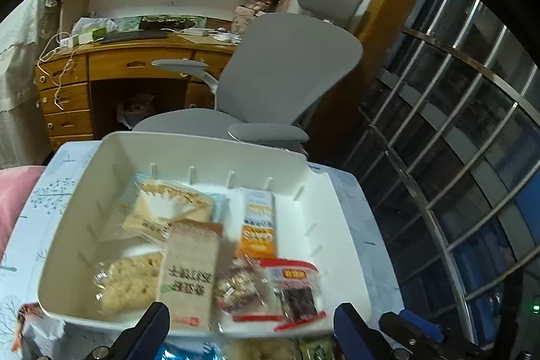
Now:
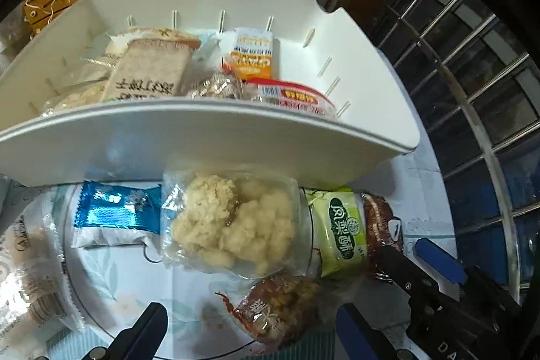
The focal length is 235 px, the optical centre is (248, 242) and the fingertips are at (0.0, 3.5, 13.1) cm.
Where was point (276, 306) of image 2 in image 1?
out of view
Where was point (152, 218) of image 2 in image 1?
out of view
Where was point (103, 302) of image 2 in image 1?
out of view
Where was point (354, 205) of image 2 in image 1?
[328, 346]
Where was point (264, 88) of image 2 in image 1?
[270, 270]
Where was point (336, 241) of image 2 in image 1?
out of view
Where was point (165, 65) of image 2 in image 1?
[202, 255]
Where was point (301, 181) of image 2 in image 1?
[295, 340]
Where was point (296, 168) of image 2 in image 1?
[294, 333]
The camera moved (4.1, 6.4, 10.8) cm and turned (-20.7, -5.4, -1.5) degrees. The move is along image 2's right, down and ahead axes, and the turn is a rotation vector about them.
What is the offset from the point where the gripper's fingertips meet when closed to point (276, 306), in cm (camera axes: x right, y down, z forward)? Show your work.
Same point in image 1: out of view, so can't triangulate
Estimated depth ≈ 14.0 cm
Right of the camera = (x − centre x) × depth / focal length = (276 − 248) × 14.0 / 235 = 1.7 cm
Down from the camera = (y − centre y) × depth / focal length = (306 − 242) × 14.0 / 235 = 3.8 cm
Offset = (right, down, depth) − fingertips = (1.7, 3.8, 14.0) − (0.0, 3.5, 13.1) = (1.7, 0.3, 0.9) cm
If I closed now, would that point be between the fingertips? maybe
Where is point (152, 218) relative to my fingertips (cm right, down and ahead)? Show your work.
Same point in image 1: out of view, so can't triangulate
Estimated depth ≈ 15.1 cm
Right of the camera ≈ -6.6 cm
Down from the camera ≈ -1.7 cm
Offset = (right, down, depth) − fingertips = (-6.6, -1.7, 15.1) − (0.0, 3.5, 13.1) = (-6.6, -5.2, 2.0) cm
If I closed now, would that point be between the fingertips? no
